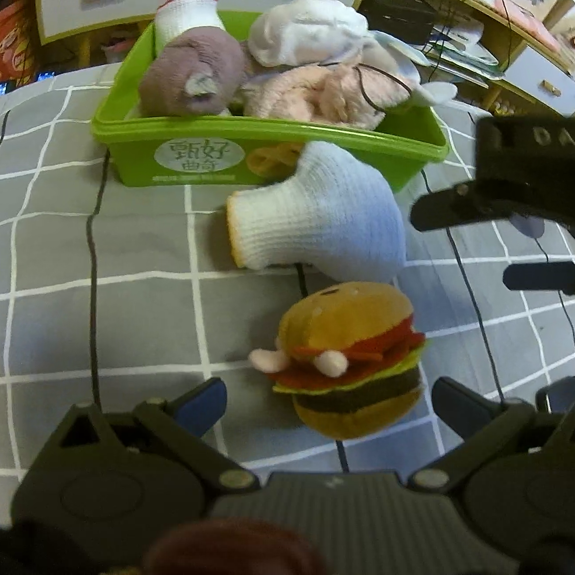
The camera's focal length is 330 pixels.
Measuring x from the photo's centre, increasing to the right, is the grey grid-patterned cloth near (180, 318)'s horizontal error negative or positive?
Negative
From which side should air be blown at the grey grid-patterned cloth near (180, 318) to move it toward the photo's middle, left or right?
Left
